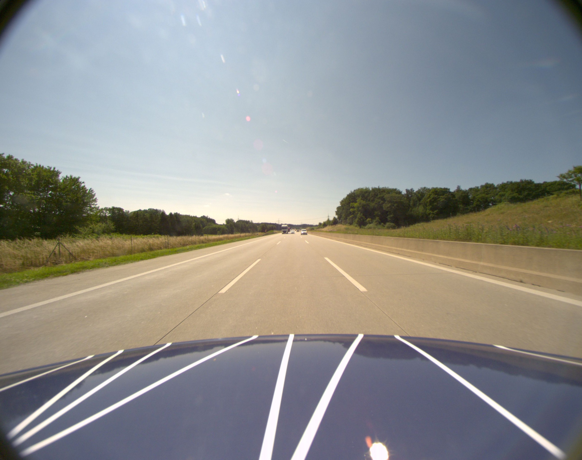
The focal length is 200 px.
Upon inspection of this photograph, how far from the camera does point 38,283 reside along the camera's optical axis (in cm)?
760

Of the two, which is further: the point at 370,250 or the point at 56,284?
the point at 370,250

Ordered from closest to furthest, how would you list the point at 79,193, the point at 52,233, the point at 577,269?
the point at 577,269 → the point at 52,233 → the point at 79,193

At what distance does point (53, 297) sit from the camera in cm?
571

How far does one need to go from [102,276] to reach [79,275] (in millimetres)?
1822

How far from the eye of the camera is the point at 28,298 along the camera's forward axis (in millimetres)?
5672

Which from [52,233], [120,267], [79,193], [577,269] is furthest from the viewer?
[79,193]

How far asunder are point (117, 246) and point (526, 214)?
5318 cm

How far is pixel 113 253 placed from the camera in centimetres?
1484

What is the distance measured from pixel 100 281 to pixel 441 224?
5830 centimetres

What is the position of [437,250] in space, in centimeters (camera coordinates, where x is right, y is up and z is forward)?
(604, -76, 853)

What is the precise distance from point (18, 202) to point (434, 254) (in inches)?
1937

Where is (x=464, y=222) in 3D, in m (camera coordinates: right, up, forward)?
(35.45, 1.97, 41.96)

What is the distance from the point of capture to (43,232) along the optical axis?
33212mm

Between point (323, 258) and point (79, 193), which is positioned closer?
point (323, 258)

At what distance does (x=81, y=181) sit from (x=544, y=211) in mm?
78479

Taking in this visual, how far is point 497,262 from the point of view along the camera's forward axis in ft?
19.6

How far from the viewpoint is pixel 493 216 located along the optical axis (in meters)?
37.6

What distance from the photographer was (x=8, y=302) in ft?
17.6

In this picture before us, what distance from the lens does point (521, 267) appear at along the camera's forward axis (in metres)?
5.35

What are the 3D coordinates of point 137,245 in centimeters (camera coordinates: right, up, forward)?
(-1464, -129, 1941)

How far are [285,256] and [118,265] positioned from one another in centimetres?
920

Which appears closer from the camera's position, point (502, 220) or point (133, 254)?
point (133, 254)
